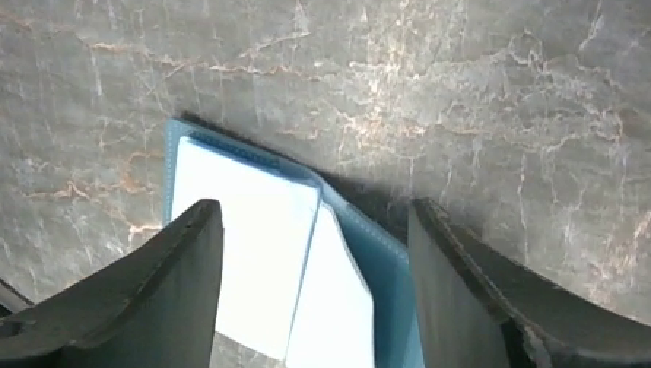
[INFO] the spot at pixel [97, 146] depth: 32.9 cm.
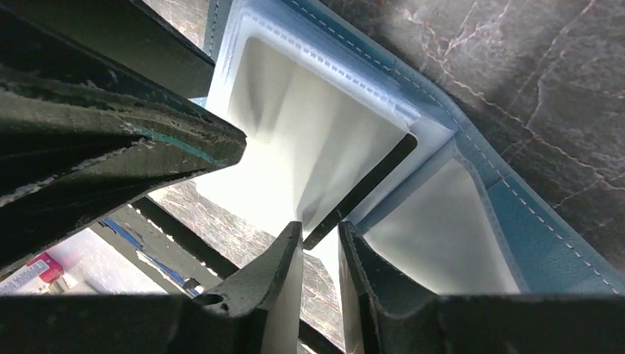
[INFO] the spot at pixel [286, 59] depth: 10.5 cm.
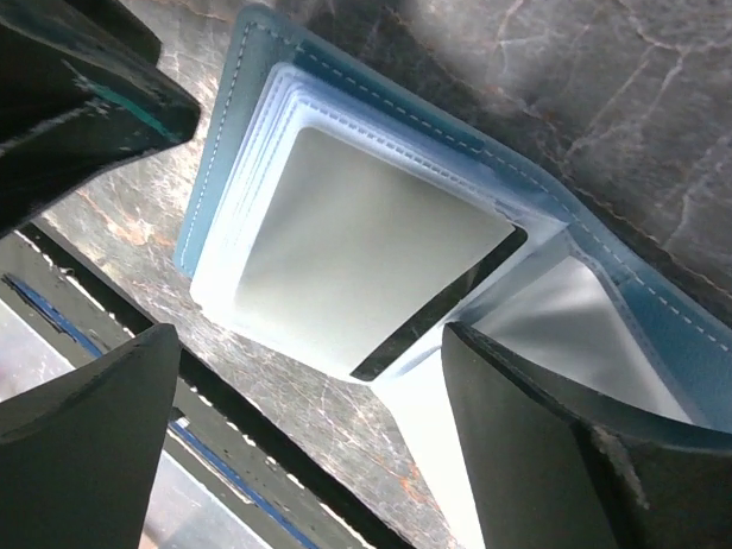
[INFO] the spot at pixel [120, 363] depth: 10.4 cm.
